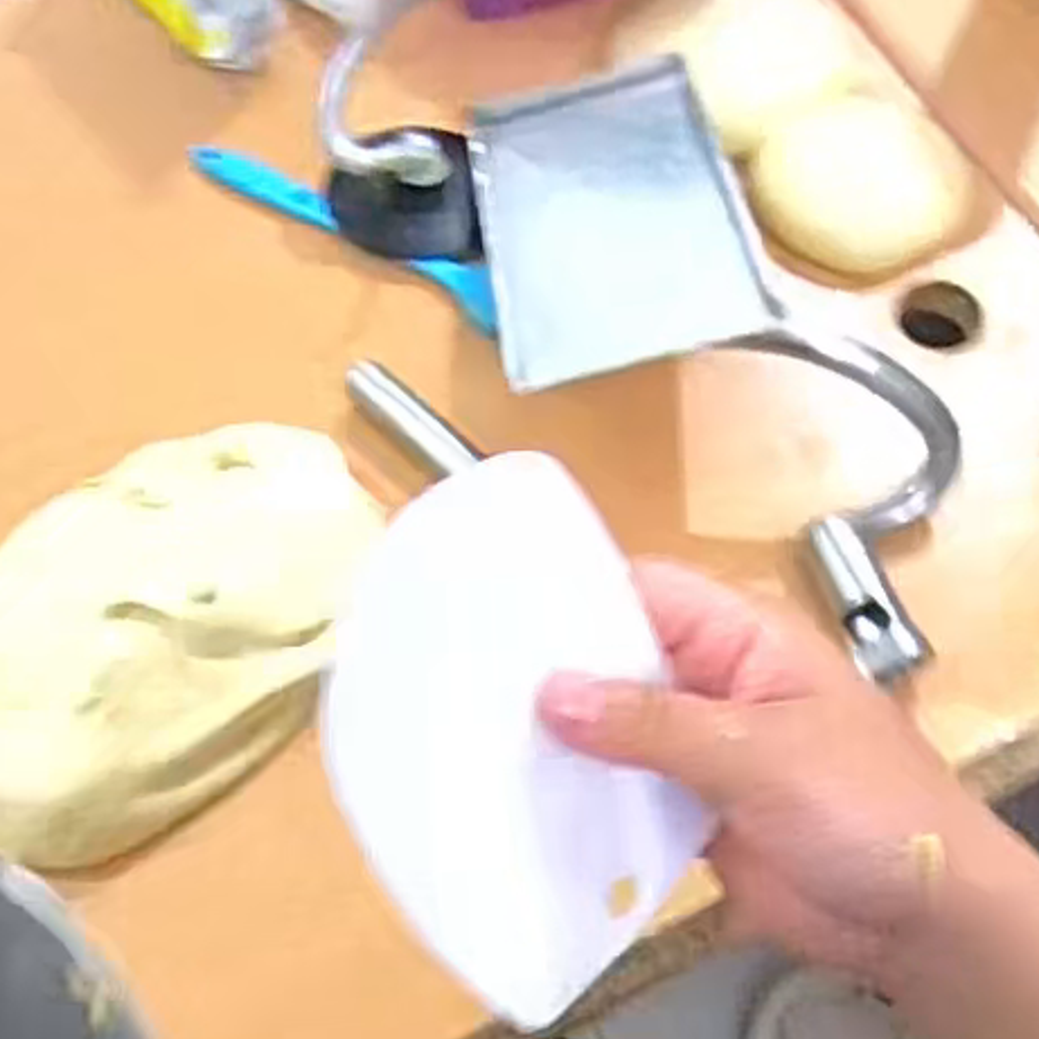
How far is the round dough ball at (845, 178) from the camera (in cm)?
77.1
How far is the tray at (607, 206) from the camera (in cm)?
71.7
